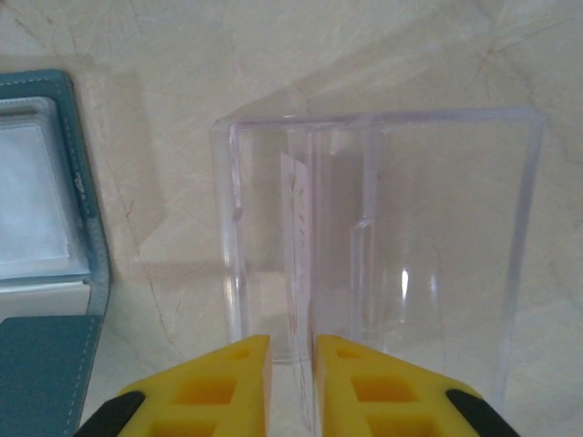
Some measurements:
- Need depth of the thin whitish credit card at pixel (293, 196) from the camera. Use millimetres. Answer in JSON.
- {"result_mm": 140}
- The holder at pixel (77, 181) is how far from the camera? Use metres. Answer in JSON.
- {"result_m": 0.141}
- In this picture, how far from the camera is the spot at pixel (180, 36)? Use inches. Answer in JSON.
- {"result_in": 5.1}
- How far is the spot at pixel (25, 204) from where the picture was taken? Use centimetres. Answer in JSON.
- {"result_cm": 13.6}
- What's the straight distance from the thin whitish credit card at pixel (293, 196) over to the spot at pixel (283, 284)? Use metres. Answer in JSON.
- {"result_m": 0.038}
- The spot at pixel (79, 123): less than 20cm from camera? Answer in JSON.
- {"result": true}
